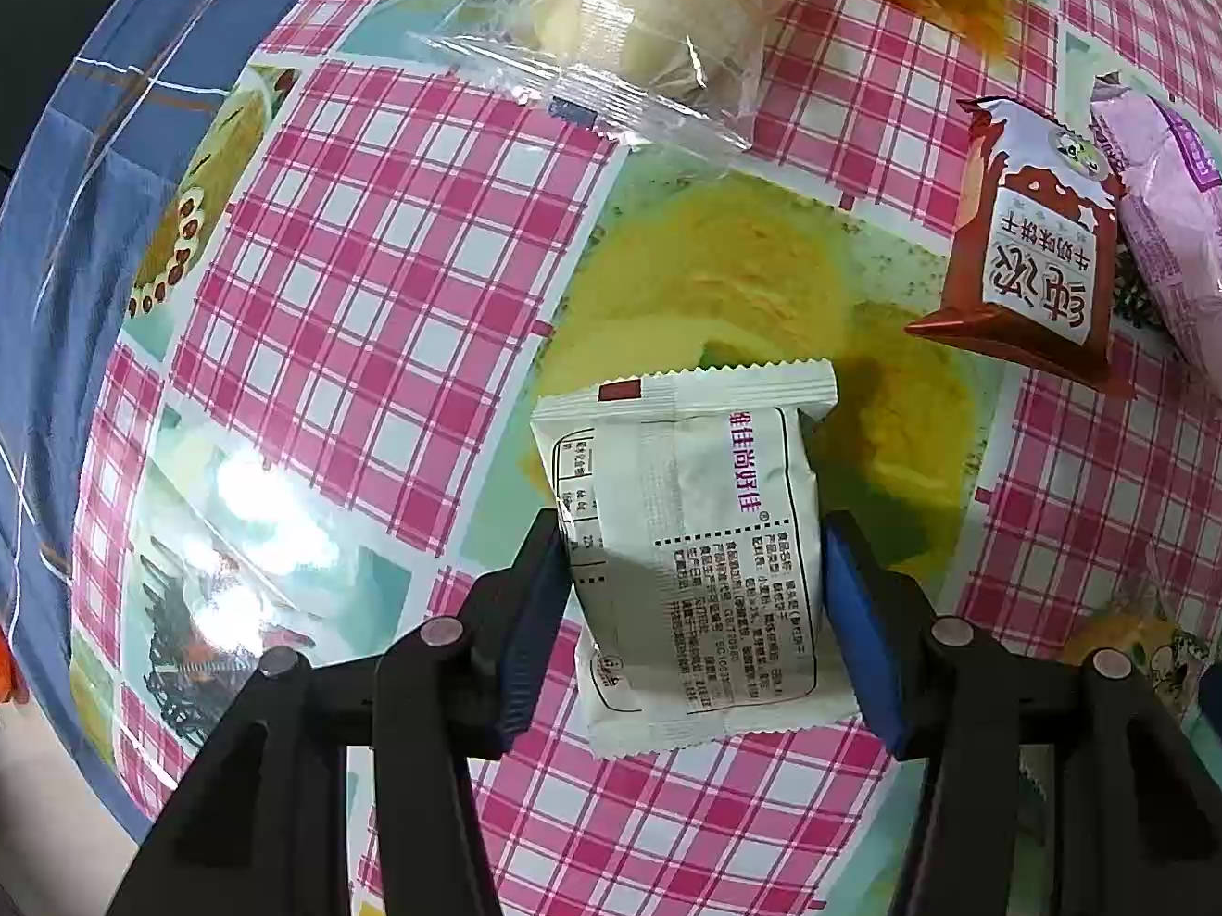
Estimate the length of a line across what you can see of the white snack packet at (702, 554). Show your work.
Physical size ≈ 4.9 cm
Edge pixels: (573, 575), (819, 536)
Apparent size = sqrt((819 - 573)^2 + (575 - 536)^2) = 249 px
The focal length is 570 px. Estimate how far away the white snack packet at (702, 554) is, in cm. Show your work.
Distance = focal length * physical size / apparent size = 570 * 4.9 / 249 = 11.2 cm
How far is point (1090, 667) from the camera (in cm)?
6.1
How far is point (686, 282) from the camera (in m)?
0.136
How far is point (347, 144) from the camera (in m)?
0.142
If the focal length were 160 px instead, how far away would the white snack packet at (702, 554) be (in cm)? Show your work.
Distance = focal length * physical size / apparent size = 160 * 4.9 / 249 = 3.1 cm
